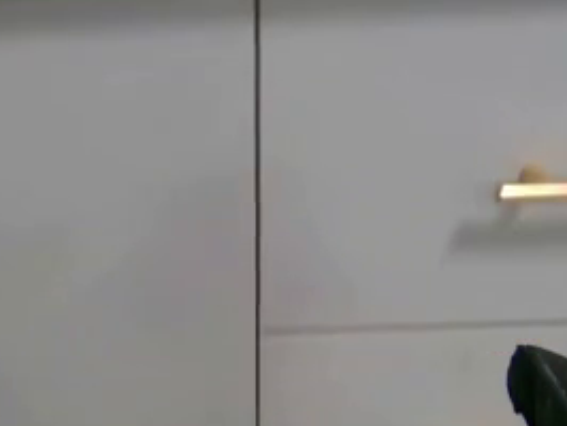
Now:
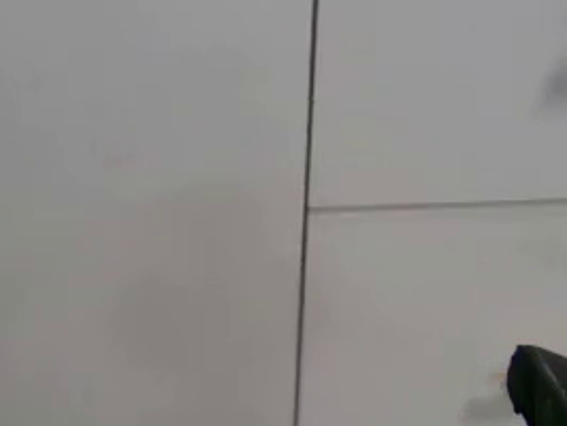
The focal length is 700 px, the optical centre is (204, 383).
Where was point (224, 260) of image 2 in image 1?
[193, 370]
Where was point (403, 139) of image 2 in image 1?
[338, 281]
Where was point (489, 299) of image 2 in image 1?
[418, 399]
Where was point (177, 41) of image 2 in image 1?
[148, 211]
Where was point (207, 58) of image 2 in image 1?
[173, 224]
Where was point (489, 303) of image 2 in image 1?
[418, 402]
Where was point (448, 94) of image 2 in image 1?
[373, 249]
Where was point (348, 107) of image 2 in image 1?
[291, 258]
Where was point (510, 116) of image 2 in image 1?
[425, 265]
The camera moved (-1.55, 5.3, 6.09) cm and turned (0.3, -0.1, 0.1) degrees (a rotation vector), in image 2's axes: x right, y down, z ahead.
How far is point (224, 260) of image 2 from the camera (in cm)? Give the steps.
In image 1: (193, 370)
Lens distortion: small
With the camera's turn undone = (193, 370) rotated by (-0.3, 0.1, -0.1) degrees = (194, 374)
Shift in y = 374 - 260 = 114 px
Pixels from centre = 374 - 383 = -9 px
Depth = (focal length * move down - pixels from centre * move ahead) / shift = (700 * 5.3 - (-9) * 6.09) / 114 = (3710 - (-54.81)) / 114 = 3764.81 / 114 = 33.0 cm
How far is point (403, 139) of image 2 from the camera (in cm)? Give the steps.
In image 1: (338, 281)
Lens distortion: small
With the camera's turn undone = (338, 281) rotated by (-0.3, 0.1, -0.1) degrees = (339, 284)
Shift in y = 284 - 139 = 145 px
Pixels from centre = 284 - 383 = -99 px
Depth = (focal length * move down - pixels from centre * move ahead) / shift = (700 * 5.3 - (-99) * 6.09) / 145 = (3710 - (-602.91)) / 145 = 4312.91 / 145 = 29.7 cm
